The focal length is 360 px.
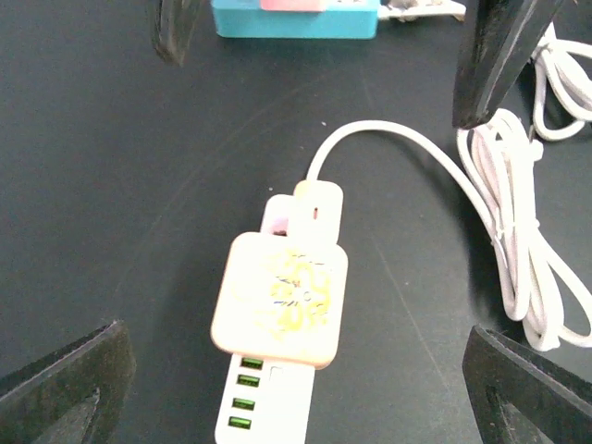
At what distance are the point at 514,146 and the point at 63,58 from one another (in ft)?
1.385

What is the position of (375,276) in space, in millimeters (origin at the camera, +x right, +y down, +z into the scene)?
(59, 39, 265)

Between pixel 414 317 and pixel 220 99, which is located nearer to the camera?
pixel 414 317

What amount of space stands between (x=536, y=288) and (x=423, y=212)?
0.093 meters

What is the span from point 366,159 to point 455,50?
0.542 ft

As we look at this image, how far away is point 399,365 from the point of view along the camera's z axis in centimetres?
23.9

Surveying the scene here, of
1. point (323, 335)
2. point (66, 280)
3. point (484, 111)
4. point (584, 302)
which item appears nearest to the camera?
point (484, 111)

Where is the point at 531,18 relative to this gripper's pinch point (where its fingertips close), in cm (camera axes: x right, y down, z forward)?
(6.3, -8.8, 0.1)

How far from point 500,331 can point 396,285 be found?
76 mm

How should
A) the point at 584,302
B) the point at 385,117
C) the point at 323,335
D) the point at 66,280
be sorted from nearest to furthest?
the point at 323,335 → the point at 584,302 → the point at 66,280 → the point at 385,117

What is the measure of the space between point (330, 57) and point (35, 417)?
1.199ft

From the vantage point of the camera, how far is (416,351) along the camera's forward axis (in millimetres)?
242

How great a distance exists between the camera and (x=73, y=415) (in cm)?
7.6

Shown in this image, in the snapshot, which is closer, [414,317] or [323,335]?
[323,335]

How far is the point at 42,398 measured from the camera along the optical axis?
0.209 feet

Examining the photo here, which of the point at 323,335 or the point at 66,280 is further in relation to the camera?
the point at 66,280

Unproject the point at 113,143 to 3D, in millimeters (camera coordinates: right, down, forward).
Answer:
(-159, -69, 318)

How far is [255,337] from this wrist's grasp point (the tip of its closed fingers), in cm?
6.7

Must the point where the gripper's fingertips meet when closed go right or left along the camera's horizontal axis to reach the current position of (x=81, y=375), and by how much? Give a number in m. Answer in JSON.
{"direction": "left", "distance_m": 0.044}

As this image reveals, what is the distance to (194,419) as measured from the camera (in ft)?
0.744

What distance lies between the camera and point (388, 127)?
31.0cm

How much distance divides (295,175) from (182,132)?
110mm

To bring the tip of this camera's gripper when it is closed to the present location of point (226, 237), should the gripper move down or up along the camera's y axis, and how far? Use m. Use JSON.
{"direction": "up", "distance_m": 0.022}

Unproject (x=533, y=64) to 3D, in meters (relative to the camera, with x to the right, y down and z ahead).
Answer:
(0.223, -0.147, 0.334)

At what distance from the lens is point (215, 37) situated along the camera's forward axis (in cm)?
37.5

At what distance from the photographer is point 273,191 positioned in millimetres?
295

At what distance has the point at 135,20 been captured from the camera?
38.7 cm
